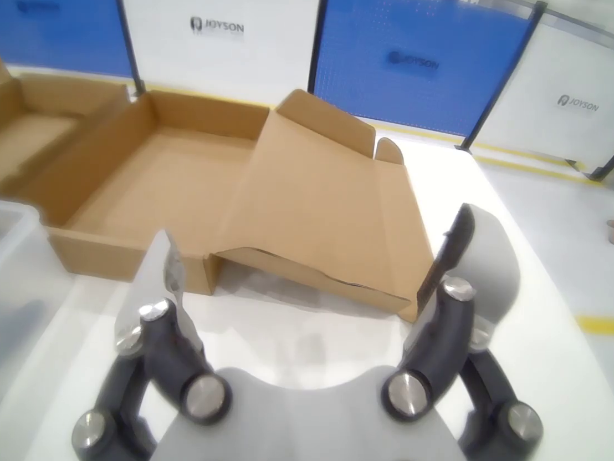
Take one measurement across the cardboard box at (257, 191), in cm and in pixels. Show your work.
Real size ≈ 49.8 cm
Edges: (47, 163), (419, 214)
Size in the image = √((419 − 47)² + (214 − 163)²) = 375 px
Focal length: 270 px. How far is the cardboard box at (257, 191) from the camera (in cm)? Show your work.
Depth = focal length × real size ÷ size in the image = 270 × 49.8 ÷ 375 = 35.9 cm
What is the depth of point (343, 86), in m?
2.18
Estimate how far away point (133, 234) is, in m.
0.32
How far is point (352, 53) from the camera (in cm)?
200.2
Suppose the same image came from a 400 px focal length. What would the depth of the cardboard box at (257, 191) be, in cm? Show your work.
Depth = focal length × real size ÷ size in the image = 400 × 49.8 ÷ 375 = 53.1 cm
